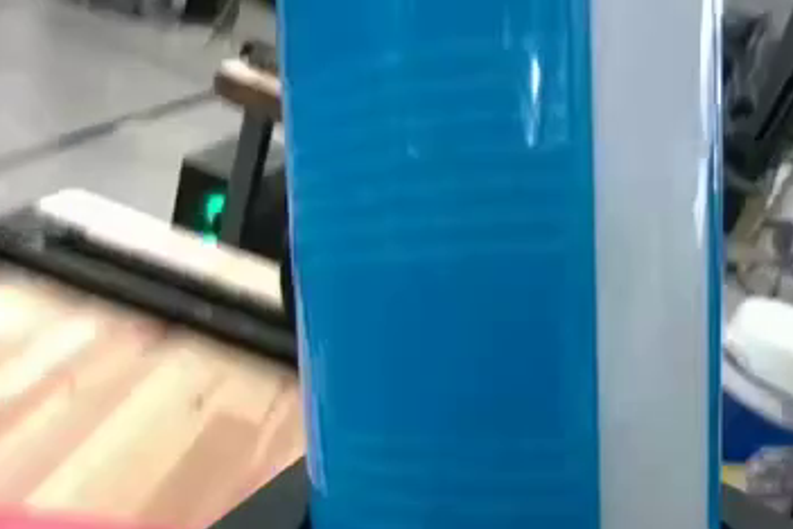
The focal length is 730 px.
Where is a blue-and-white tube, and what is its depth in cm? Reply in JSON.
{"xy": [504, 116], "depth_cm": 6.4}
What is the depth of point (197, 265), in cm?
73.4
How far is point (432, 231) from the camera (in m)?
0.066
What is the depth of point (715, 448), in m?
0.076
